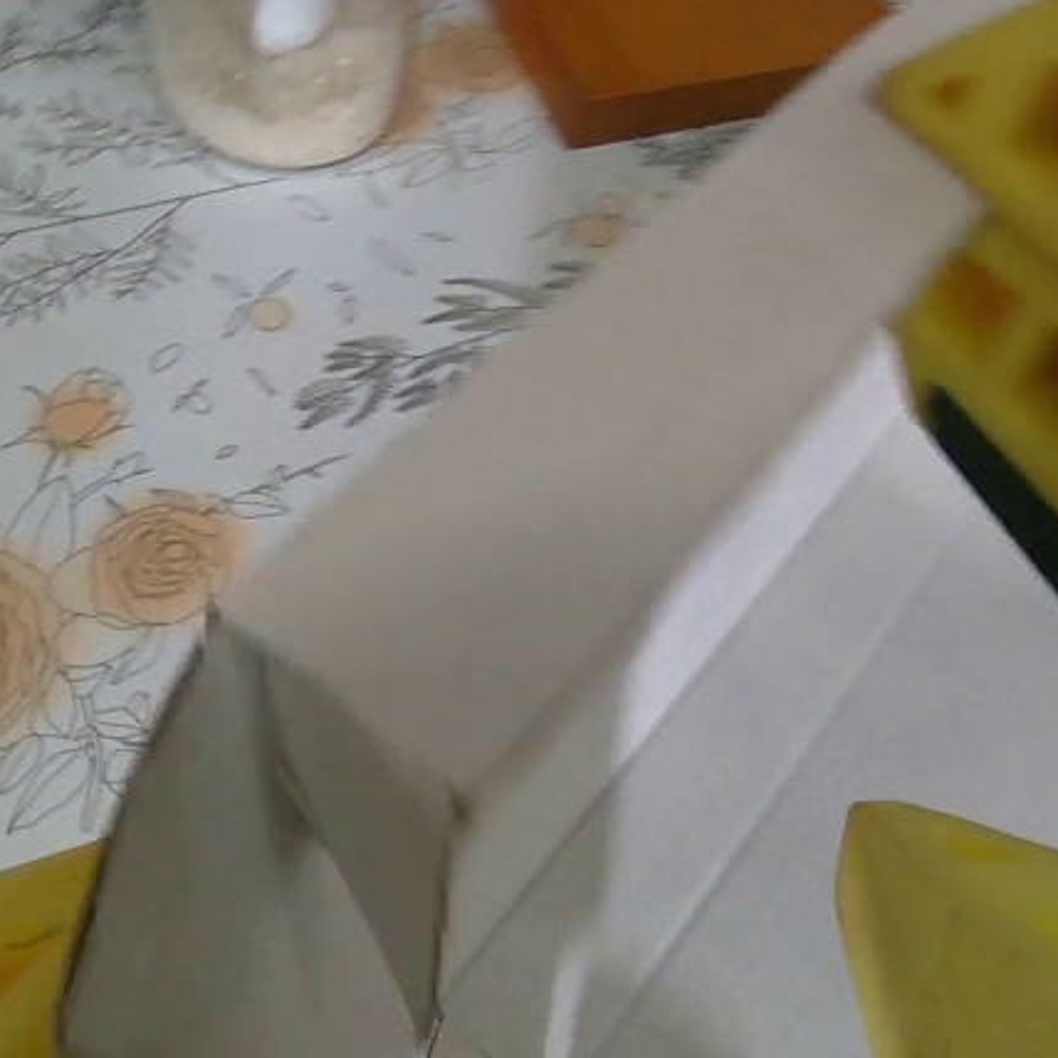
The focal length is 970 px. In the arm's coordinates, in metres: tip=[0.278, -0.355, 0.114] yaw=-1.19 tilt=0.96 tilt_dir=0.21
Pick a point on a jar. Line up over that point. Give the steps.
Jar: at (273, 8)
Going straight down, the gripper lands at: (418, 933)
Error right in the picture ≈ -0.047 m
Error up in the picture ≈ 0.194 m
Picture right, in the arm's axes = (cos(yaw), sin(yaw)) = (cos(-1.19), sin(-1.19)) = (0.372, -0.928)
Picture up, in the arm's axes = (-sin(yaw), cos(yaw)) = (0.928, 0.372)
Move = error right × picture right + error up × picture up = -0.047 × (0.372, -0.928) + 0.194 × (0.928, 0.372) = (0.163, 0.116) m
Goal = tip + move = (0.278, -0.355) + (0.163, 0.116) = (0.441, -0.239) m
Length of the move = √(0.163² + 0.116²) = 0.200 m
Lined up already (within 0.02 m)? 0.200 ≥ 0.02, so no
